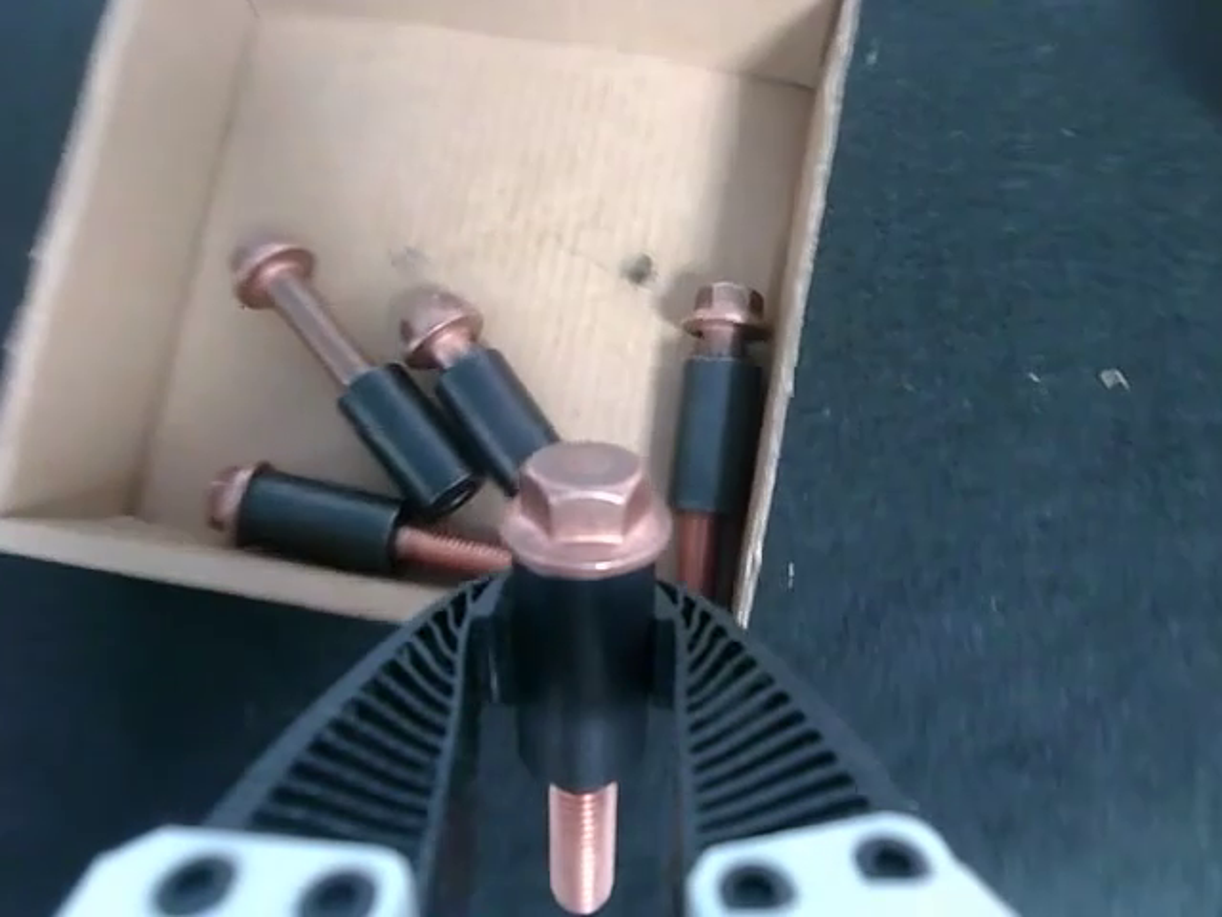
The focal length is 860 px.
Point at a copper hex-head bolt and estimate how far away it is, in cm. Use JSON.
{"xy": [294, 516], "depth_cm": 20.1}
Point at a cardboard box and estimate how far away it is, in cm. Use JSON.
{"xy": [499, 151], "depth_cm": 22.4}
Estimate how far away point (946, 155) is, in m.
0.22
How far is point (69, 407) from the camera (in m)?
0.20
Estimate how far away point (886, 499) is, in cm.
20.6
